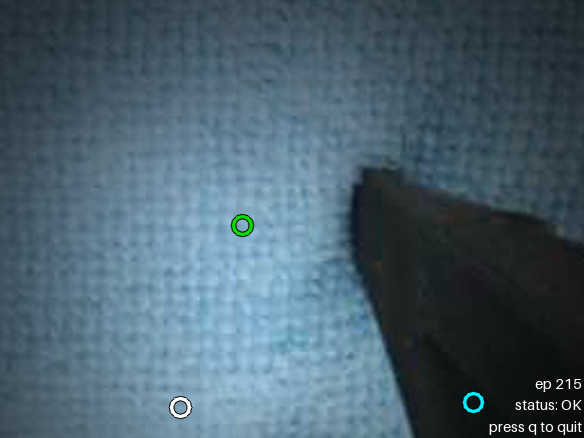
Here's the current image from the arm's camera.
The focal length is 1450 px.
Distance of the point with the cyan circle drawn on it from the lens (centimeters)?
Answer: About 14.2 cm
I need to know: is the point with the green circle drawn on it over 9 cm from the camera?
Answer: Yes
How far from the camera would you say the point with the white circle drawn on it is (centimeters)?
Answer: About 17.3 cm
